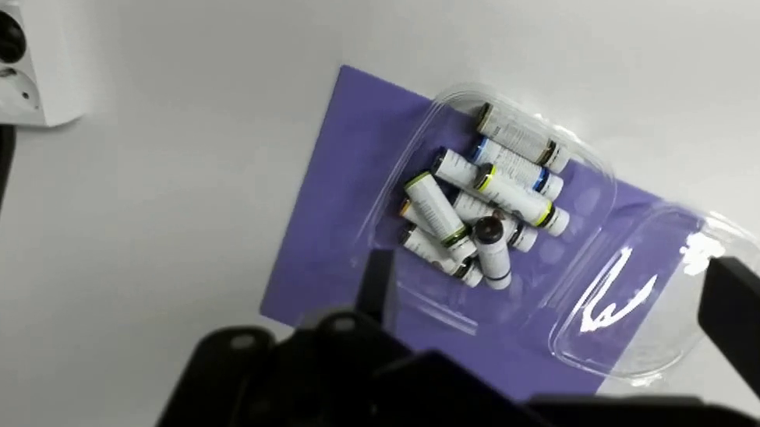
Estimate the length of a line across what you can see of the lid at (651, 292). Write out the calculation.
Physical size ~ 18.8 cm
Edges: (586, 369), (717, 215)
Size in the image = sqrt((717 - 586)**2 + (369 - 215)**2) = 202 px
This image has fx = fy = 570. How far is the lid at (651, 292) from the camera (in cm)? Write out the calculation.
Depth = focal length * physical size / size in the image = 570 * 18.8 / 202 = 53.0 cm
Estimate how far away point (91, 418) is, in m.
0.631
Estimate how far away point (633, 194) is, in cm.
48.0
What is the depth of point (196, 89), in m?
0.476
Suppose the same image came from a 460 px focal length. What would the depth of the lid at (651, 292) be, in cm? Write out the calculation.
Depth = focal length * physical size / size in the image = 460 * 18.8 / 202 = 42.8 cm
